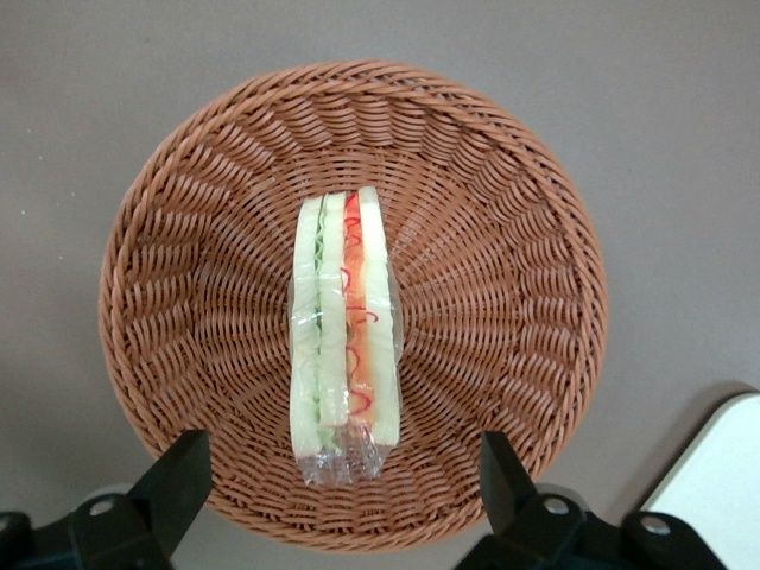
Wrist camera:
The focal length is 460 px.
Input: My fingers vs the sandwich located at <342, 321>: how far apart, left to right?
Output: left 0.7 cm
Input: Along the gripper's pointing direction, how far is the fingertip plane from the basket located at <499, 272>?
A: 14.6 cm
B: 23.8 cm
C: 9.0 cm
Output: A
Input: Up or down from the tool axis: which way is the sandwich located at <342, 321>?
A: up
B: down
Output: A
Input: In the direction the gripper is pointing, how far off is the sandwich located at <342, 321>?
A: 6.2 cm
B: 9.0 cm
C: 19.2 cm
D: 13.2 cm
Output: A
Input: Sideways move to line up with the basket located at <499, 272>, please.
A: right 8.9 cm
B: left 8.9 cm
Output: A
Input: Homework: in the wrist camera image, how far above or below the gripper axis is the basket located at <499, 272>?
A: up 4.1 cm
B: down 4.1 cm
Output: A
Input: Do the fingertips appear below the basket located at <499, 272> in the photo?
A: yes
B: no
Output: A
